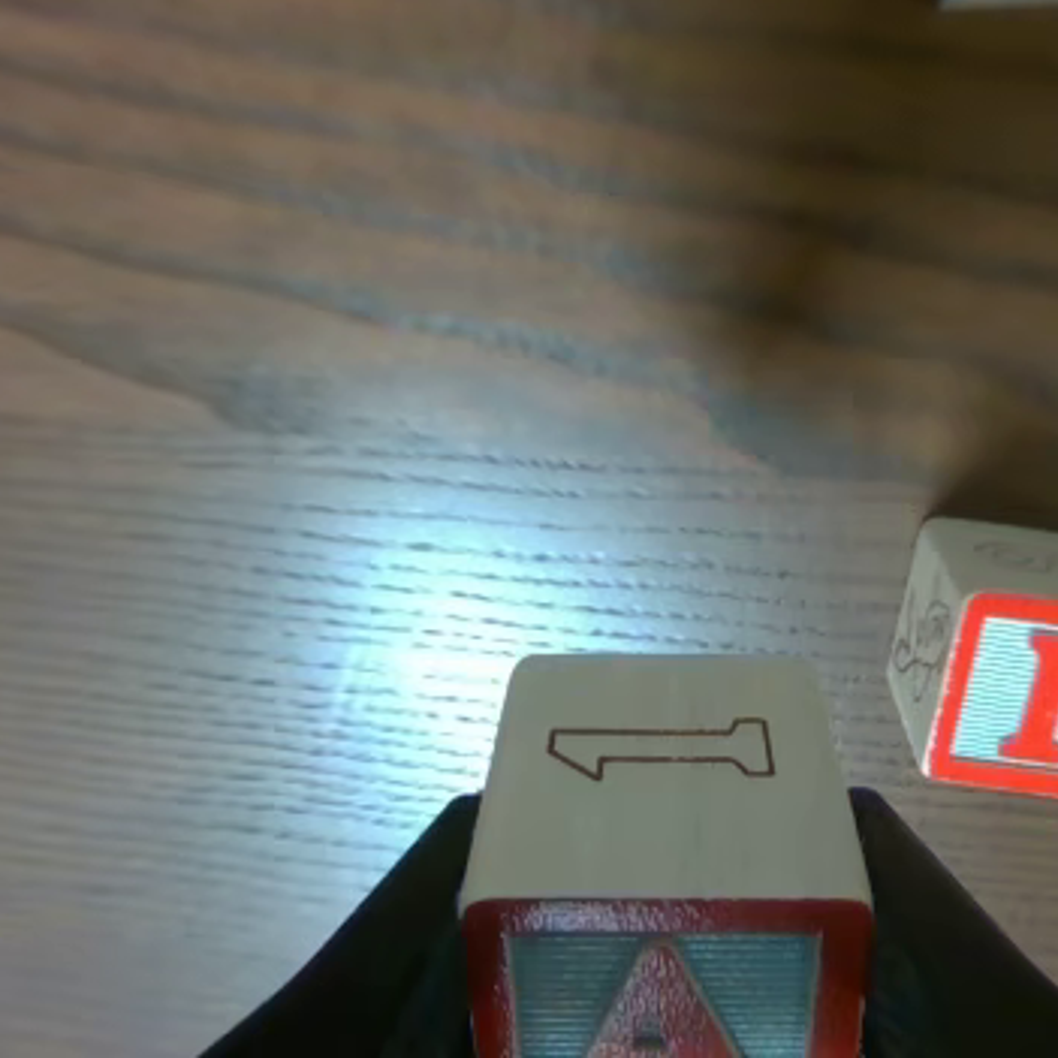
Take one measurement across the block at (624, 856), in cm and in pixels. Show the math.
Actual size ≈ 2.8 cm
Endpoints: (471, 856), (860, 856)
Size in pixels = 860 − 471 = 389 px
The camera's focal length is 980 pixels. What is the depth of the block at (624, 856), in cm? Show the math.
Distance = focal length × actual size ÷ size in pixels = 980 × 2.8 ÷ 389 = 7.1 cm
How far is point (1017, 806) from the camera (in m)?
0.174
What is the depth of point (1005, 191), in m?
0.141
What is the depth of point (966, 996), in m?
0.062
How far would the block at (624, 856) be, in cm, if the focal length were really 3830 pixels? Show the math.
Distance = focal length × actual size ÷ size in pixels = 3830 × 2.8 ÷ 389 = 27.6 cm
